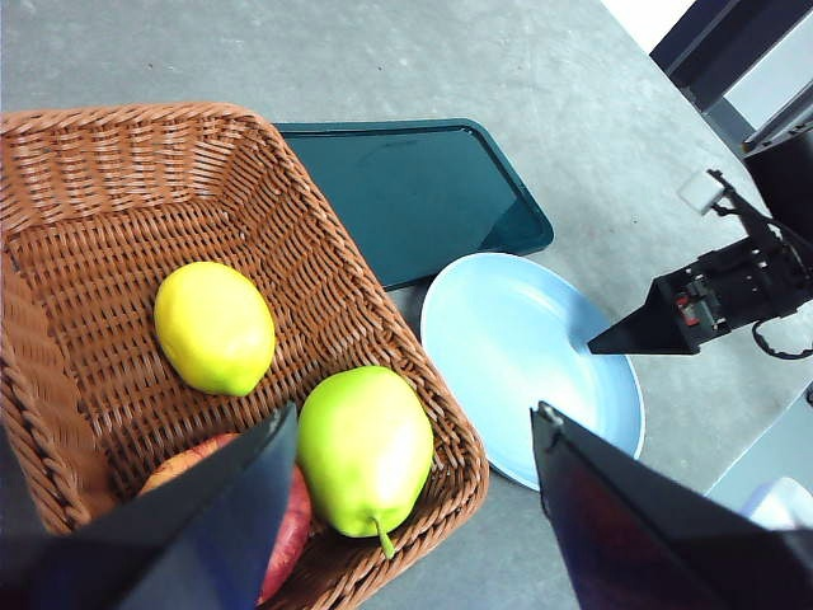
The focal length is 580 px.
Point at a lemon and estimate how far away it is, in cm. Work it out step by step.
Pixel: (214, 327)
Endpoints: (215, 262), (215, 394)
Apparent size = 394 − 262 = 132 px
Real size ≈ 7.1 cm
Depth = focal length × real size / apparent size = 580 × 7.1 / 132 = 31.2 cm
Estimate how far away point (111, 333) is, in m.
0.32
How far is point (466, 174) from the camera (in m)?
0.56
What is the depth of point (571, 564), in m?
0.09
